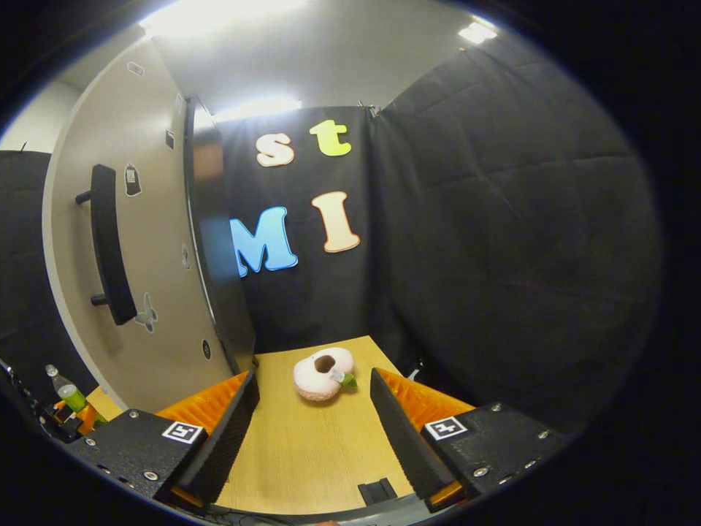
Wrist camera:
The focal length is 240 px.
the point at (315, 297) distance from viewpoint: 88cm
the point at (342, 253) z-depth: 91cm
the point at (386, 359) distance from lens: 64cm
